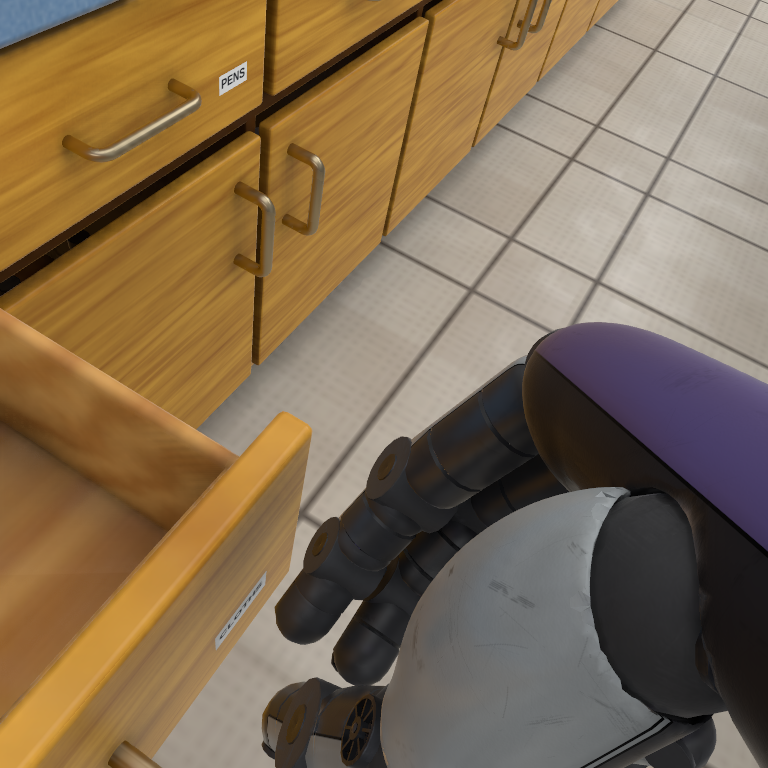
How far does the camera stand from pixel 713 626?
0.346ft

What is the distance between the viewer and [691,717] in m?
0.127

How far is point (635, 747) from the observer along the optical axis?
0.125 meters

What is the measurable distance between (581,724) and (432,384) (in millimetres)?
1100

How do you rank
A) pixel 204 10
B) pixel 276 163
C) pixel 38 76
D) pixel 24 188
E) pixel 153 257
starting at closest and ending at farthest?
1. pixel 38 76
2. pixel 24 188
3. pixel 204 10
4. pixel 153 257
5. pixel 276 163

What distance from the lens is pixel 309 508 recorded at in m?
1.034

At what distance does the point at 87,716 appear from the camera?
0.224 metres

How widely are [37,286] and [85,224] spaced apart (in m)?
0.072

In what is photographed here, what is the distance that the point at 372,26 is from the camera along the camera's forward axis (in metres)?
0.821

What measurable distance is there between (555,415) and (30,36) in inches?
17.06

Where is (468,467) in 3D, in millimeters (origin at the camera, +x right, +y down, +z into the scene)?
(29, 28, 238)

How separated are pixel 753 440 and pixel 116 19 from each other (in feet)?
1.682

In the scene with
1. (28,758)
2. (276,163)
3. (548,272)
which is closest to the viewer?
(28,758)

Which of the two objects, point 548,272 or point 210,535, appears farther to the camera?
point 548,272

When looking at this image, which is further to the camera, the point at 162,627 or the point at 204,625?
the point at 204,625

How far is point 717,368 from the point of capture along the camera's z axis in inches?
5.82

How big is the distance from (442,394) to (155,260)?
643 millimetres

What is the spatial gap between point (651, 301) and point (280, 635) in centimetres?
101.5

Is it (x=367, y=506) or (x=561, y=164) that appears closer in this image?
(x=367, y=506)

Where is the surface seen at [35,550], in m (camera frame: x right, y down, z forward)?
(-0.185, 0.088, 0.373)

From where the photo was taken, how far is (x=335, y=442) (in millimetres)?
1113

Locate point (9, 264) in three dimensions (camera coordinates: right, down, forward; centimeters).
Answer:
(-27.2, -8.7, 51.0)

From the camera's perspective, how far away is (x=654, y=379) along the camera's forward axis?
0.151 metres
